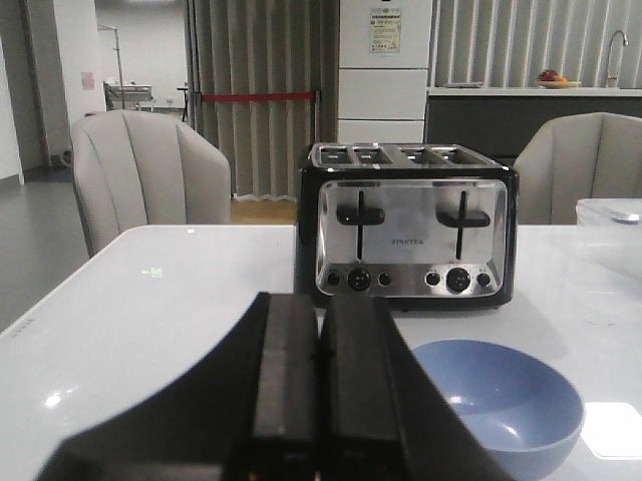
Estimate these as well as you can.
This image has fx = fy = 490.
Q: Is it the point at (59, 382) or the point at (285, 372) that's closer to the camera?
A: point at (285, 372)
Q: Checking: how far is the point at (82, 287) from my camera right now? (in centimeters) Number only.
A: 65.7
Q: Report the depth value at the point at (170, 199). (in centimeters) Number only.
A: 163.6
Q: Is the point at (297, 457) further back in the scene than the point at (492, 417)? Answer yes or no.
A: No.
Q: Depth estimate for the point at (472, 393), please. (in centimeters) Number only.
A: 41.7
